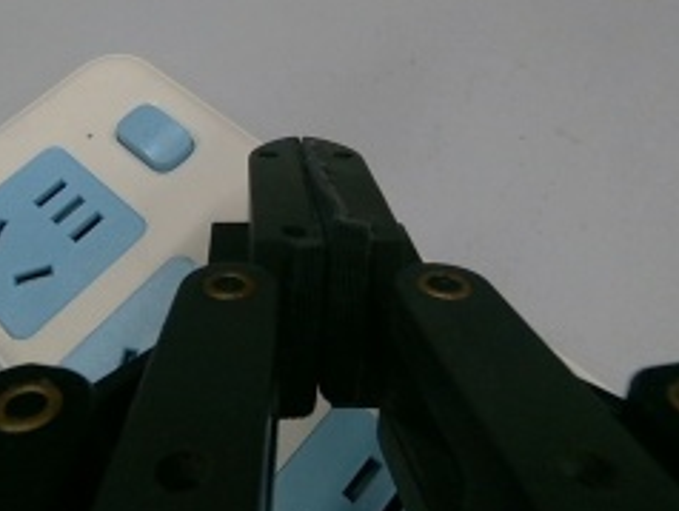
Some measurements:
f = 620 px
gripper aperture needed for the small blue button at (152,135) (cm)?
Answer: 1.1 cm.
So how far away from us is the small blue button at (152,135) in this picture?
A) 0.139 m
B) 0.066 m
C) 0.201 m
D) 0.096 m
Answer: A
